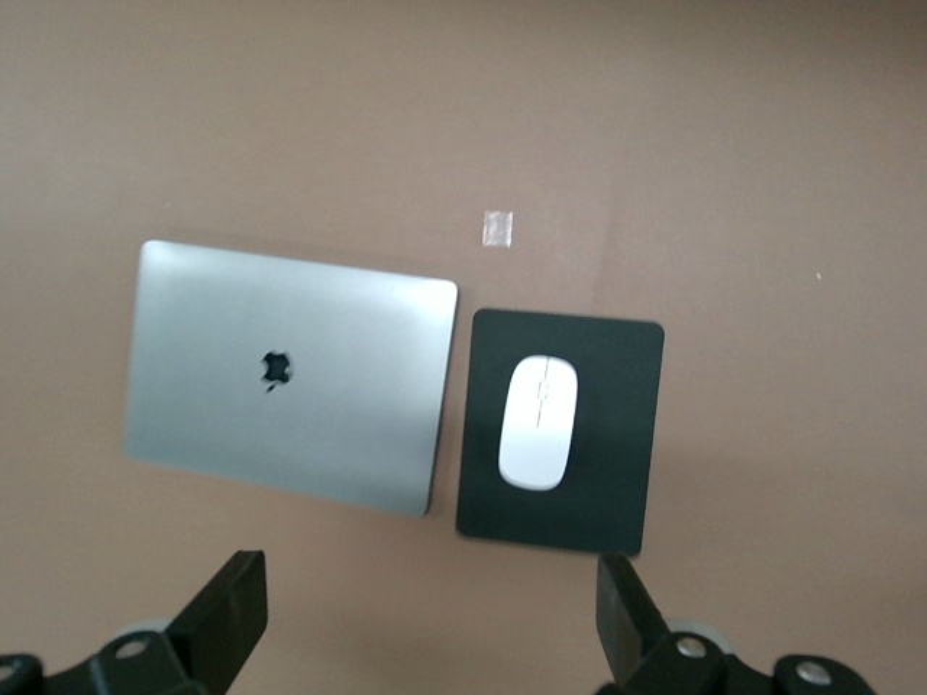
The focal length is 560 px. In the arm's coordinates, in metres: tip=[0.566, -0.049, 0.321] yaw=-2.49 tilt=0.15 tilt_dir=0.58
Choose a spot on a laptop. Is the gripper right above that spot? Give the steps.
Laptop: pixel (284, 372)
Where the gripper would land: (513, 398)
Gap right in the image ≈ -0.209 m
Gap up in the image ≈ 0.021 m
Image right, in the arm's axes = (cos(yaw), sin(yaw)) = (cos(-2.49), sin(-2.49)) = (-0.795, -0.606)
Image up, in the arm's axes = (-sin(yaw), cos(yaw)) = (0.606, -0.795)
Move = gap right * image right + gap up * image up = -0.209 * (-0.795, -0.606) + 0.021 * (0.606, -0.795) = (0.179, 0.110) m
New position = tip + move = (0.566, -0.049) + (0.179, 0.110) = (0.745, 0.061) m
Distance to move = sqrt(0.179^2 + 0.110^2) = 0.210 m
Lined up (within 0.02 m)? 0.210 >= 0.02, so no
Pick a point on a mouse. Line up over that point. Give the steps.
Mouse: pixel (539, 416)
Where the gripper would land: (513, 398)
Gap right in the image ≈ 0.022 m
Gap up in the image ≈ -0.014 m
Image right, in the arm's axes = (cos(yaw), sin(yaw)) = (cos(-2.49), sin(-2.49)) = (-0.795, -0.606)
Image up, in the arm's axes = (-sin(yaw), cos(yaw)) = (0.606, -0.795)
Move = gap right * image right + gap up * image up = 0.022 * (-0.795, -0.606) + (-0.014) * (0.606, -0.795) = (-0.026, -0.002) m
New position = tip + move = (0.566, -0.049) + (-0.026, -0.002) = (0.540, -0.051) m
Distance to move = sqrt((-0.026)^2 + (-0.002)^2) = 0.026 m
Lined up already (within 0.02 m)? 0.026 >= 0.02, so no
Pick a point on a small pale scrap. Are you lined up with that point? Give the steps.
Small pale scrap: pixel (497, 220)
Where the gripper would land: (513, 398)
Gap right in the image ≈ -0.013 m
Gap up in the image ≈ 0.152 m
Image right, in the arm's axes = (cos(yaw), sin(yaw)) = (cos(-2.49), sin(-2.49)) = (-0.795, -0.606)
Image up, in the arm's axes = (-sin(yaw), cos(yaw)) = (0.606, -0.795)
Move = gap right * image right + gap up * image up = -0.013 * (-0.795, -0.606) + 0.152 * (0.606, -0.795) = (0.102, -0.113) m
New position = tip + move = (0.566, -0.049) + (0.102, -0.113) = (0.668, -0.162) m
Distance to move = sqrt(0.102^2 + (-0.113)^2) = 0.152 m
Lined up (within 0.02 m)? 0.152 >= 0.02, so no
